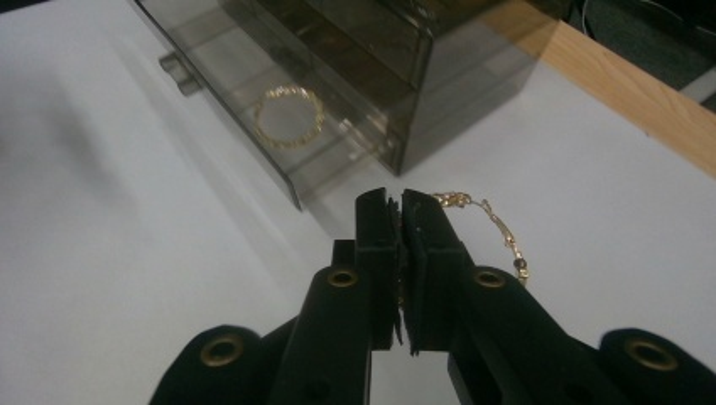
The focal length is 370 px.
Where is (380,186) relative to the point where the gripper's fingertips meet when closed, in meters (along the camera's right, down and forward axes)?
(0.007, -0.019, 0.125)

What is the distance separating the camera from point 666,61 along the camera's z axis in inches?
54.74

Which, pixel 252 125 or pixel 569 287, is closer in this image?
pixel 569 287

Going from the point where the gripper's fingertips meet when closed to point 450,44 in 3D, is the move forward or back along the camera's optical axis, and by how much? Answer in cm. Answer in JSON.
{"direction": "forward", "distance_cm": 5.1}

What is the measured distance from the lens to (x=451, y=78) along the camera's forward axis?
0.620ft

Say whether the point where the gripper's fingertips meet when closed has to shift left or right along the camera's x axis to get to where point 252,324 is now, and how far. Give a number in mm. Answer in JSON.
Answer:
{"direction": "left", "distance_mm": 63}

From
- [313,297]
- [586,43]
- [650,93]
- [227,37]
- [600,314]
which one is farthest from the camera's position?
[586,43]

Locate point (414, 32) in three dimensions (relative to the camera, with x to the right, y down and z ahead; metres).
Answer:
(0.025, -0.074, 0.158)

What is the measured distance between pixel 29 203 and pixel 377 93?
218 millimetres

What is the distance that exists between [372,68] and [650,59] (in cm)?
170.8

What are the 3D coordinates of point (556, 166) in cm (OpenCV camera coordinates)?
(13.8, -2.6, 25.2)

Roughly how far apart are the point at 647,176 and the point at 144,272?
328mm

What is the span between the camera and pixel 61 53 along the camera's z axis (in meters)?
0.287

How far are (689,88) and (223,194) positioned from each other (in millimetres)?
1689

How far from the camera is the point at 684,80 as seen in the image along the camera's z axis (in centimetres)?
133.7

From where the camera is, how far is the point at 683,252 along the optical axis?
0.223 meters

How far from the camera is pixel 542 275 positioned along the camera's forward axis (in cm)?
21.1

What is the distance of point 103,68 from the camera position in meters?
0.280

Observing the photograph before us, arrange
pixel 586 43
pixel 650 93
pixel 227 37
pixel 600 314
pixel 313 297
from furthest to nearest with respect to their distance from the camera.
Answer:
pixel 586 43 → pixel 650 93 → pixel 227 37 → pixel 600 314 → pixel 313 297

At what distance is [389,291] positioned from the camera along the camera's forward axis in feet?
0.256

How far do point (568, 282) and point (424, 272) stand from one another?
176mm

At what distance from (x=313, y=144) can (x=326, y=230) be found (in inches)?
2.54

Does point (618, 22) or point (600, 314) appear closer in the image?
point (600, 314)

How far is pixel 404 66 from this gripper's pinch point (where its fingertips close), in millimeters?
98

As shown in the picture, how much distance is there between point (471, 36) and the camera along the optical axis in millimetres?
172

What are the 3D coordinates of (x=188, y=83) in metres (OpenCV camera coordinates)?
(-0.097, -0.069, 0.209)
